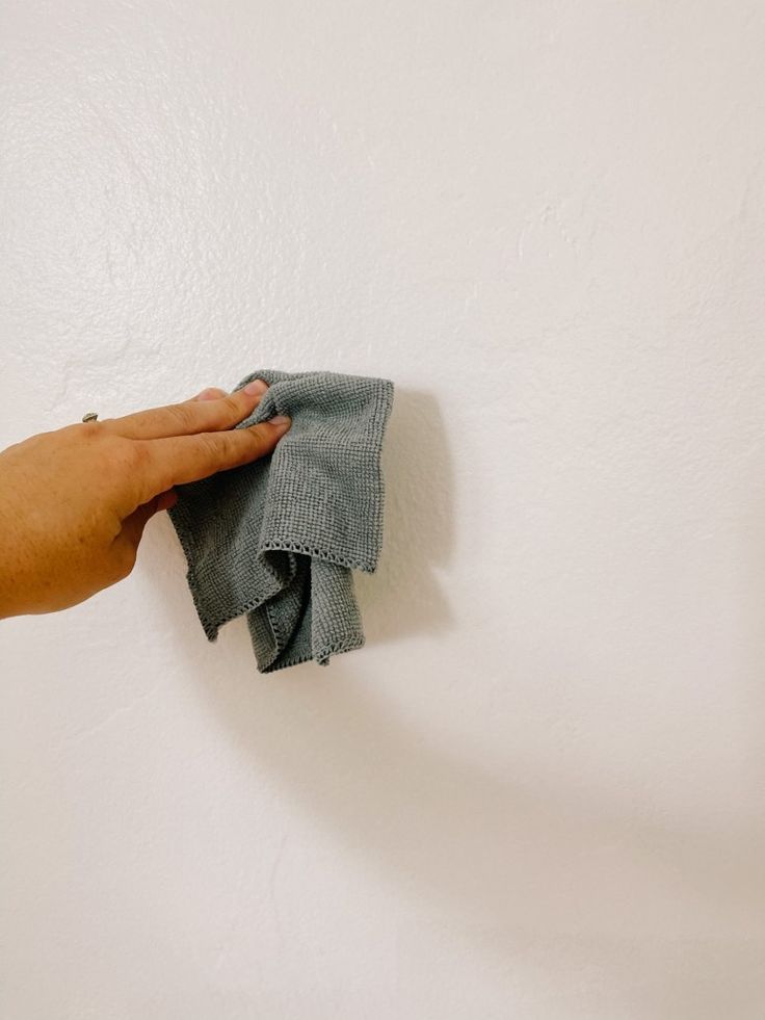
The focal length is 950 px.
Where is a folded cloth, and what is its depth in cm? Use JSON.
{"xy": [293, 521], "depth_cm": 43.1}
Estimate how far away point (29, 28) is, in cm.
49.7
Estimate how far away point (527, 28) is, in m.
0.454
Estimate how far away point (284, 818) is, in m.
0.538
